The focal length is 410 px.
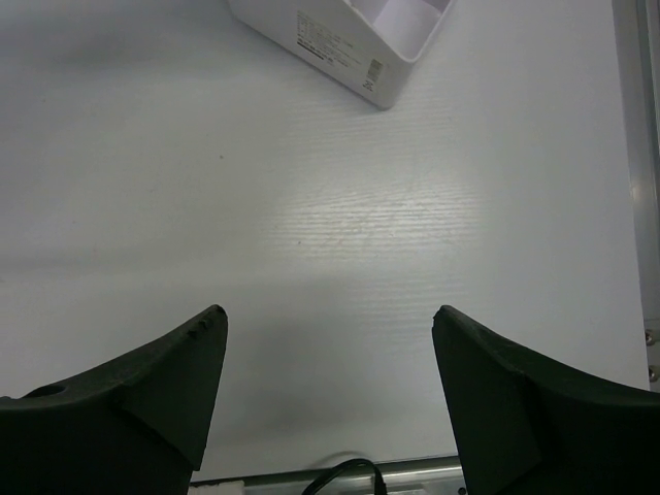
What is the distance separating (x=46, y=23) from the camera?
0.291m

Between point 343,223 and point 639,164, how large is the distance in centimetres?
23.9

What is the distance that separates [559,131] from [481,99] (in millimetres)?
66

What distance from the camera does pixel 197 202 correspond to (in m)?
0.295

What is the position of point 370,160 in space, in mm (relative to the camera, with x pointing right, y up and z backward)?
(27, 67, -302)

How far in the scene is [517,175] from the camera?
30.7cm

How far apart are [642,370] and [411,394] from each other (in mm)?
182

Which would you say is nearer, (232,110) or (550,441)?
(550,441)

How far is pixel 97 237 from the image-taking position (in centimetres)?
29.1

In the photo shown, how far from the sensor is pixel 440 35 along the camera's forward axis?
30.5 centimetres

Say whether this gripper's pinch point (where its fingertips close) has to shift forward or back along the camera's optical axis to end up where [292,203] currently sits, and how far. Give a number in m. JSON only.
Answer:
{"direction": "forward", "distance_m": 0.150}

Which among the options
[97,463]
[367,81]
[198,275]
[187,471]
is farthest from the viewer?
[198,275]

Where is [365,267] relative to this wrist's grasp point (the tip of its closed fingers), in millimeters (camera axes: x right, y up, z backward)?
(25, 10, -152)

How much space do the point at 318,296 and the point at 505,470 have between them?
8.59 inches

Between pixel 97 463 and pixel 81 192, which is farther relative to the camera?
pixel 81 192

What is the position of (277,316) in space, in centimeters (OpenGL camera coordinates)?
(-4.2, -4.8, -29.7)

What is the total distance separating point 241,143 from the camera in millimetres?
297

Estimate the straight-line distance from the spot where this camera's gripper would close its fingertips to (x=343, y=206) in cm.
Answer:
16.2

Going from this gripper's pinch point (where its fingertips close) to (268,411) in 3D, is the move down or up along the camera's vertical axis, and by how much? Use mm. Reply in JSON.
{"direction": "down", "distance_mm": 95}

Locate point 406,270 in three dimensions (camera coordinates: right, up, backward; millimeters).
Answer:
(53, -15, -302)

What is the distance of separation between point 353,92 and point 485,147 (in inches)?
4.26

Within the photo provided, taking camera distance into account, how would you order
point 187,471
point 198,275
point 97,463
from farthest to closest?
1. point 198,275
2. point 187,471
3. point 97,463

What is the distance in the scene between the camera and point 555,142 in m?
0.309

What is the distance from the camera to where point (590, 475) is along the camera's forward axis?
61mm

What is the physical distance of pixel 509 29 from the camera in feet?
1.011

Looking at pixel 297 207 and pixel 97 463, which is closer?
pixel 97 463

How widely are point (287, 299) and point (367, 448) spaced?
126 millimetres
